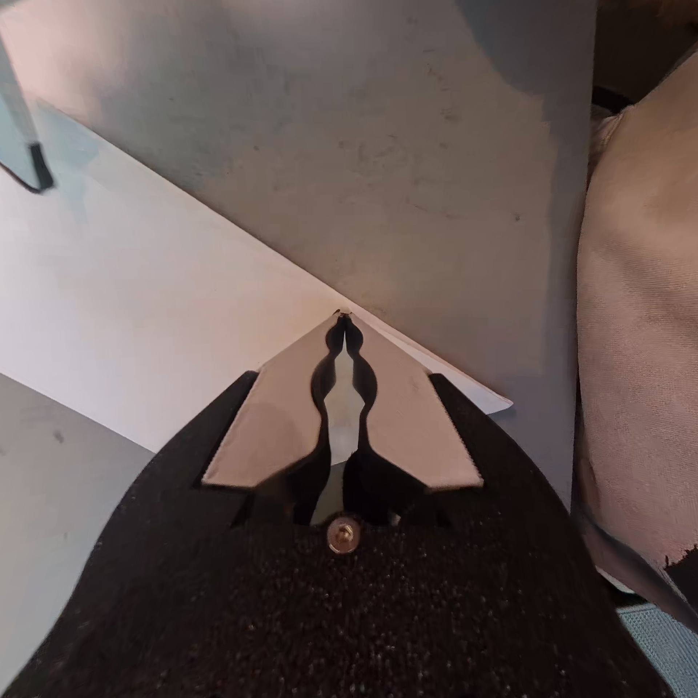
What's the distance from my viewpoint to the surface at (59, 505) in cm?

It's roughly 12.6 centimetres from the lens.

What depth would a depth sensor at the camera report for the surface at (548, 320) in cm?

Approximately 17.7 centimetres.

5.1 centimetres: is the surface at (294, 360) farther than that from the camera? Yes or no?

Yes.

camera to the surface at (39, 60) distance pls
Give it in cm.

Maybe 13.8 centimetres.

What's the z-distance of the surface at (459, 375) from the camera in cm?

It's 16.4 centimetres away.

